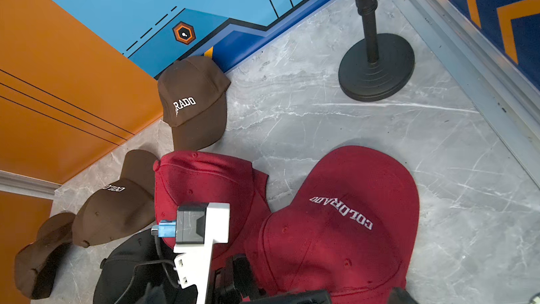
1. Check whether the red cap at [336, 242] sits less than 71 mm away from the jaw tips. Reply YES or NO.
NO
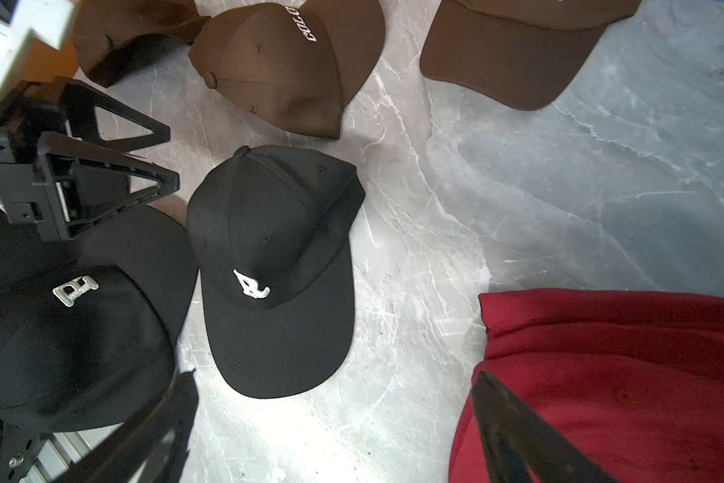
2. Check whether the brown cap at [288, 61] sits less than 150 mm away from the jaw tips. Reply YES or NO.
NO
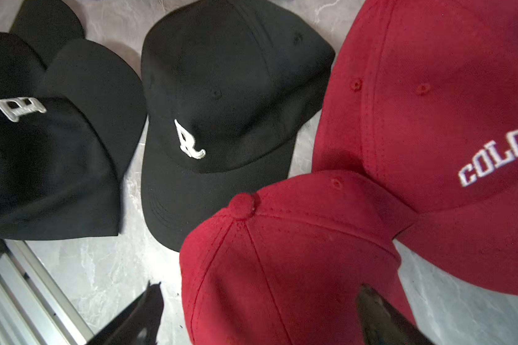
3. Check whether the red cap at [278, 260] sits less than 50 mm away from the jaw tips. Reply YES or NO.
YES
